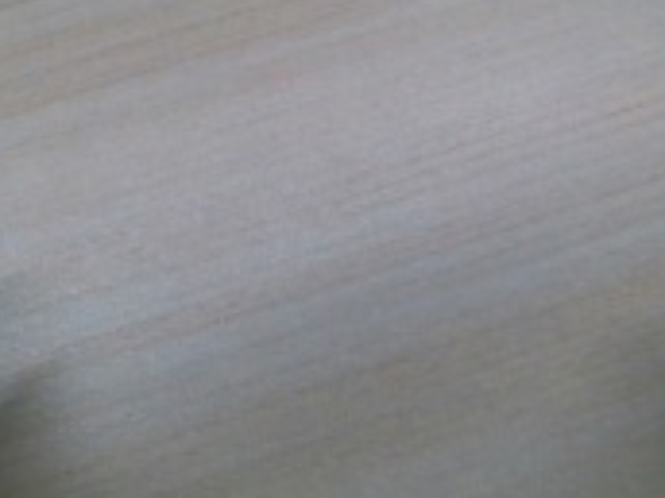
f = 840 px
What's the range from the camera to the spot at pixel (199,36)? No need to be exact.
12 cm
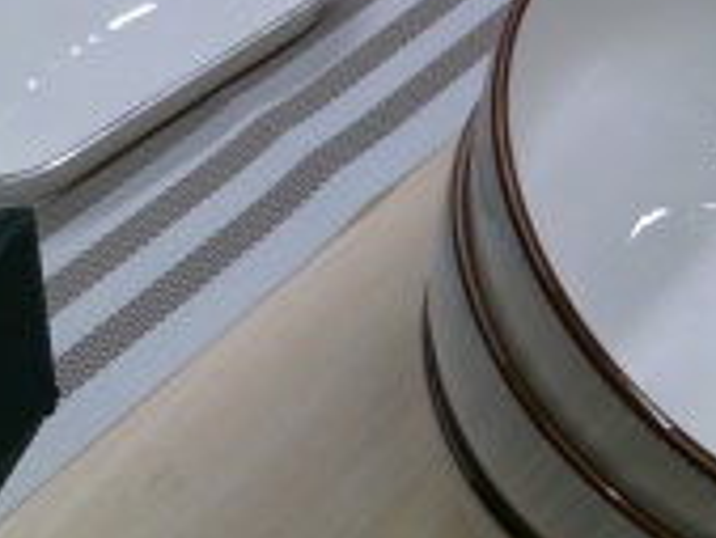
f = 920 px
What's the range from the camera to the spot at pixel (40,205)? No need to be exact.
27 cm
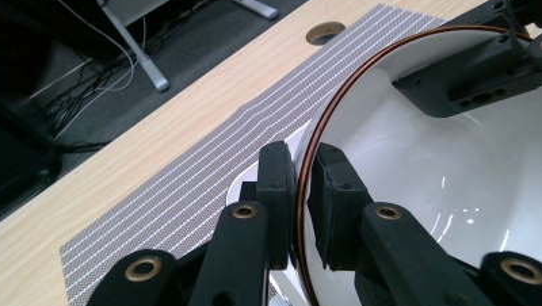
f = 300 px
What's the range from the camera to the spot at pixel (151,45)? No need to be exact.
192 cm
